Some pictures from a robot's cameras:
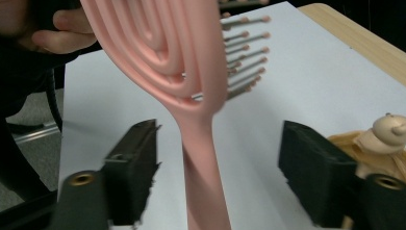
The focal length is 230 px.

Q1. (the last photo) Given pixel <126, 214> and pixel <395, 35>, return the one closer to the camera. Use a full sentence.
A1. When pixel <126, 214> and pixel <395, 35> are compared by distance to the camera, the closer is pixel <126, 214>.

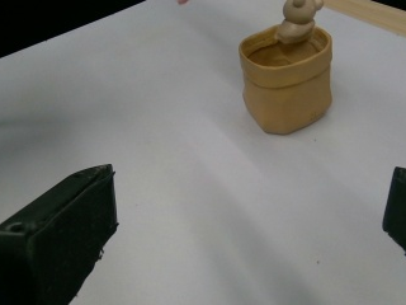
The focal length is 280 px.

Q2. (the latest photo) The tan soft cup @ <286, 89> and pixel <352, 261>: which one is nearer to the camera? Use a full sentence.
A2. Comparing the tan soft cup @ <286, 89> with pixel <352, 261>, the nearer to the camera is pixel <352, 261>.

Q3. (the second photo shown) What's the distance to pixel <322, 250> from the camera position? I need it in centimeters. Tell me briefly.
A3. The depth of pixel <322, 250> is 19.1 centimetres.

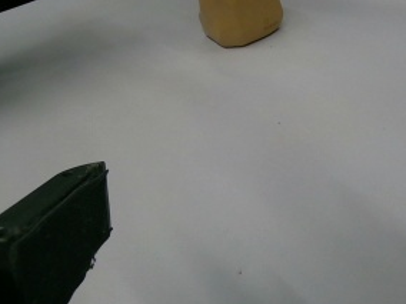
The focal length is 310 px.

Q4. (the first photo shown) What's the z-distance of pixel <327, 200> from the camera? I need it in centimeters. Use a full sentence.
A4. The estimated depth of pixel <327, 200> from the camera is 6.9 centimetres.

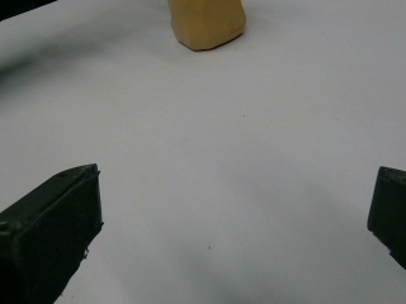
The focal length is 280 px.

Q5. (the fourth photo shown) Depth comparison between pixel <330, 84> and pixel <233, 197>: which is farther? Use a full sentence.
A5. Given pixel <330, 84> and pixel <233, 197>, the farther one from the lens is pixel <330, 84>.

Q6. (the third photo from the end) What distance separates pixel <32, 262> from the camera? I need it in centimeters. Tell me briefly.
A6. From the lens, pixel <32, 262> is about 5.8 centimetres away.

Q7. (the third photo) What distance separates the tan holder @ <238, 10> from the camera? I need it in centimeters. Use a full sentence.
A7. The camera sees the tan holder @ <238, 10> at a depth of 28.2 centimetres.

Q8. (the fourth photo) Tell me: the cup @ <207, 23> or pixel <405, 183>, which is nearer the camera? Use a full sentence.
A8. The cup @ <207, 23> and pixel <405, 183> differ in depth, and the closer of them is pixel <405, 183>.

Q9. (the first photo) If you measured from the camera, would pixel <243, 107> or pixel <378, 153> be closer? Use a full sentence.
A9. Looking at pixel <243, 107> and pixel <378, 153>, the camera sits closer to pixel <378, 153>.

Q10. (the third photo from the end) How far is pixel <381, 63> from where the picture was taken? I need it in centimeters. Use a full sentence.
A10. Seen from the camera, pixel <381, 63> lies at a depth of 29.3 centimetres.

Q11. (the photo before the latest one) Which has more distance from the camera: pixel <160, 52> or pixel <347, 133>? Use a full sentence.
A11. Between pixel <347, 133> and pixel <160, 52>, the one lying at greater depth is pixel <160, 52>.

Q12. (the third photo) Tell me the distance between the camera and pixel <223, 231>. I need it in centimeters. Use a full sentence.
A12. Seen from the camera, pixel <223, 231> lies at a depth of 17.2 centimetres.

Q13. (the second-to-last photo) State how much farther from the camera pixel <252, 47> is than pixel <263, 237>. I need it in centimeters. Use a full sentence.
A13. Taking pixel <263, 237> as the reference, pixel <252, 47> is farther away by 13.7 centimetres.

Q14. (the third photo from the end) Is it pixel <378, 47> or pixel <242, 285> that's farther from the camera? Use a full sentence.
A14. From the camera's viewpoint, the farther of pixel <378, 47> and pixel <242, 285> is pixel <378, 47>.

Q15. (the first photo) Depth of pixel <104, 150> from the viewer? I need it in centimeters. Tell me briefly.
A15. Pixel <104, 150> sits 31.2 centimetres from the camera.

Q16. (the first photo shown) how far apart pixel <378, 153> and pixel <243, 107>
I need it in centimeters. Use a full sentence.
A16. The real-world distance between pixel <378, 153> and pixel <243, 107> is approximately 17.4 centimetres.

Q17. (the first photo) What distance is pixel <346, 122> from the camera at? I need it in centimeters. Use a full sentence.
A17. From where the picture was taken, pixel <346, 122> is about 30.6 centimetres away.

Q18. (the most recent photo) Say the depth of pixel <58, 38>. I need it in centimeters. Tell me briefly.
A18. Pixel <58, 38> lies at roughly 41.8 centimetres from the camera.

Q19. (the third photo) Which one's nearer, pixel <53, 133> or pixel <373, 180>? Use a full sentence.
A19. Of the two, pixel <53, 133> and pixel <373, 180>, the one nearest the camera is pixel <373, 180>.

